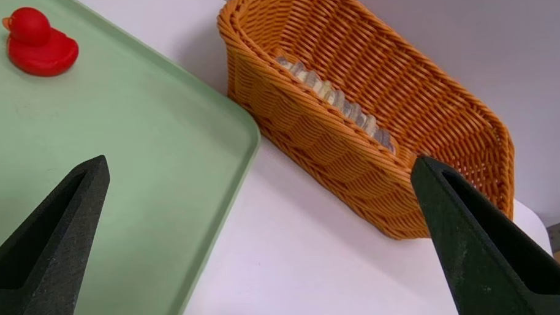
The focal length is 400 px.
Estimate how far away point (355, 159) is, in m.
0.322
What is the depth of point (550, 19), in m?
0.369
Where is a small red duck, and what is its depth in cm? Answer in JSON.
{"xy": [42, 49], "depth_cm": 29.4}
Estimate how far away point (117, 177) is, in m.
0.291
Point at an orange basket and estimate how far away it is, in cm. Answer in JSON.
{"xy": [293, 18], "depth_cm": 43.1}
